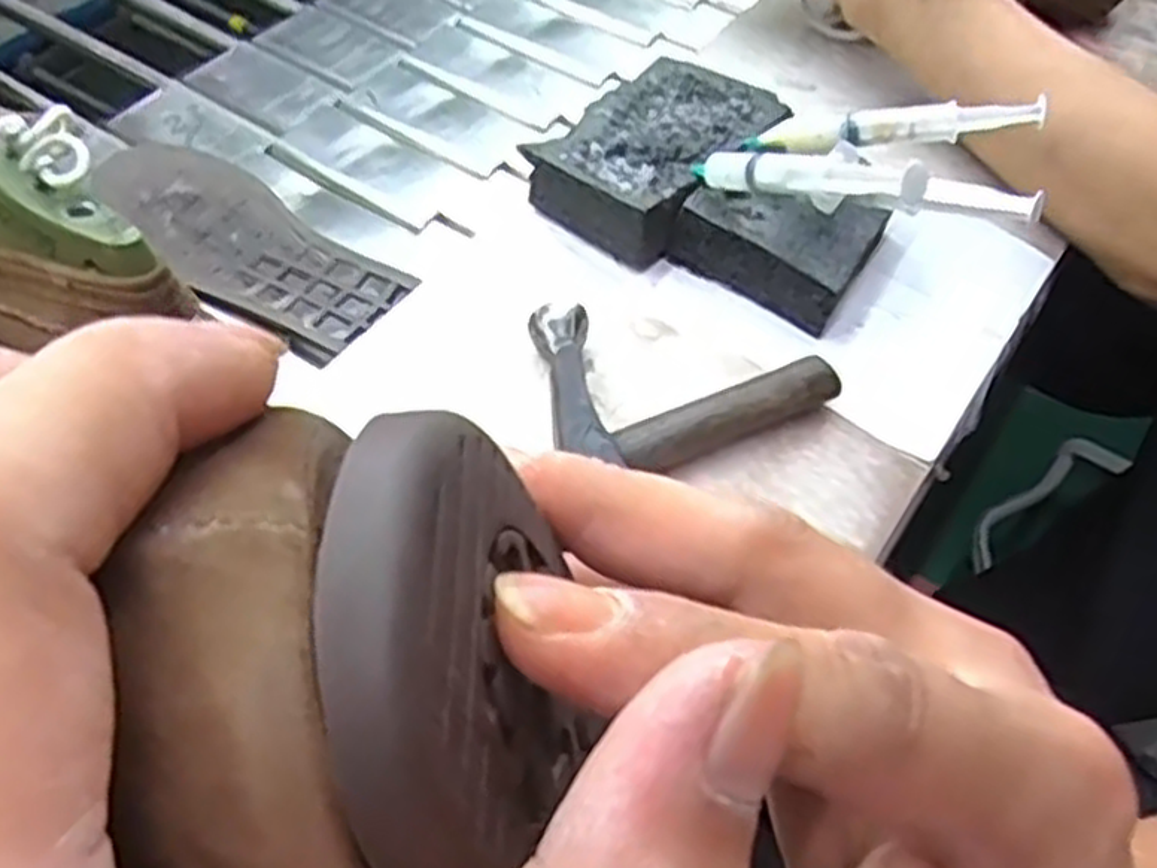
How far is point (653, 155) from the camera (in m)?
0.50
